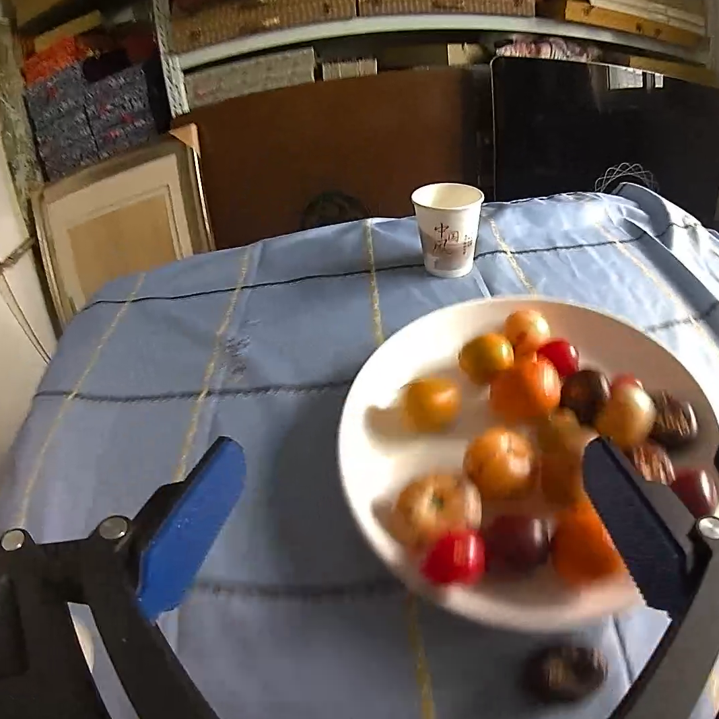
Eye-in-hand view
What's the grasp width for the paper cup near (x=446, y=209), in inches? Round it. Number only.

2

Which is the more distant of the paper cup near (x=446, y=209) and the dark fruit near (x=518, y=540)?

paper cup

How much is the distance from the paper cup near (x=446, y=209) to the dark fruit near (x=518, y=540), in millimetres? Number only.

294

